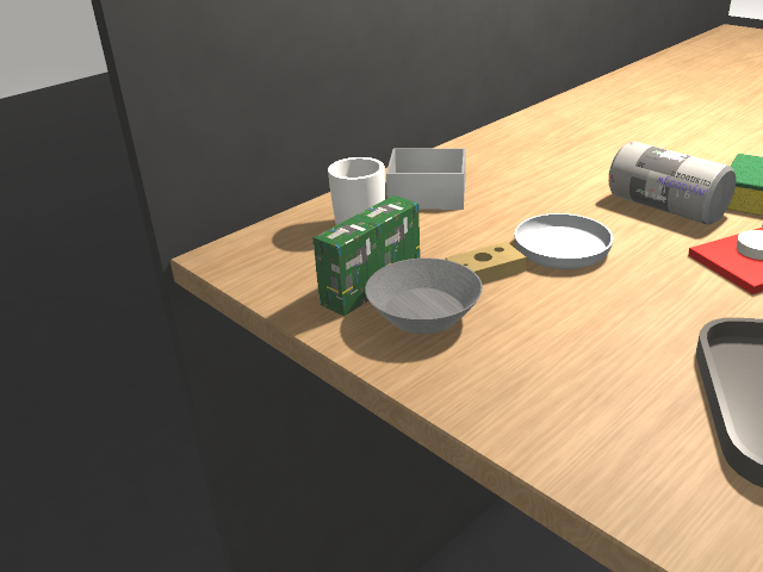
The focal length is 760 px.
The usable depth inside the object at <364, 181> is 68 mm.
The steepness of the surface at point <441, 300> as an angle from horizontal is 0 deg.
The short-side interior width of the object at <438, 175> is 75 mm.
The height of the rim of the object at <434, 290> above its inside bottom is 24 mm.
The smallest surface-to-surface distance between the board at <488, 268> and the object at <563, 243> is 8 mm.
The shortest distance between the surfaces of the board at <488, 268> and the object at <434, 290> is 11 mm.
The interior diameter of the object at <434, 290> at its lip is 104 mm.
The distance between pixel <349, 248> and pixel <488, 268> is 147 mm.
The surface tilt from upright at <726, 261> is 89 deg.
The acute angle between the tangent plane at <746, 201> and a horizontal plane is 90 deg.
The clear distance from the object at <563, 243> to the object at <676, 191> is 76 mm.
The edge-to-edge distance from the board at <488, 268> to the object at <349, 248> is 27 mm.
